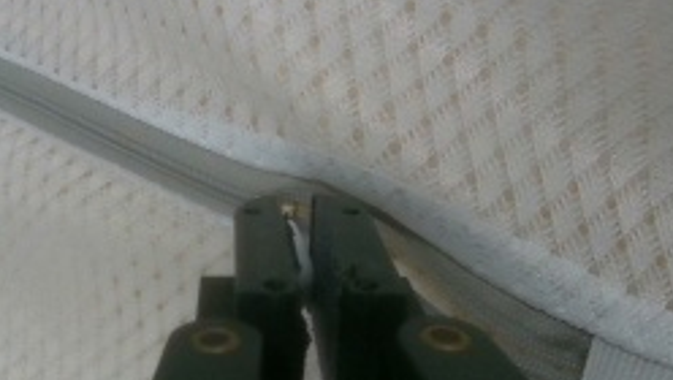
Prompt: depth of the spot at column 397, row 196
(Unit: inches)
Response: Approximately 4.8 inches.

Prompt: Roughly how far is the zipper at column 9, row 82 from the spot at column 397, row 196 in the actual scene (inches)?
Response: Approximately 5.1 inches.

Prompt: the camera and the zipper at column 9, row 82 less than 3 inches apart? (yes/no)
Response: No.

Prompt: Camera distance of the spot at column 660, row 137 (inches)?
Response: Approximately 5.1 inches.

Prompt: How far is the spot at column 660, row 137 located from the spot at column 451, row 55 (inches)?
Response: Approximately 1.7 inches.

Prompt: What's the depth to the spot at column 33, row 134 (inches)?
Response: Approximately 6.5 inches.

Prompt: Distance, the spot at column 55, row 261 to the spot at column 33, row 134 (inches)?
Response: Approximately 1.6 inches.

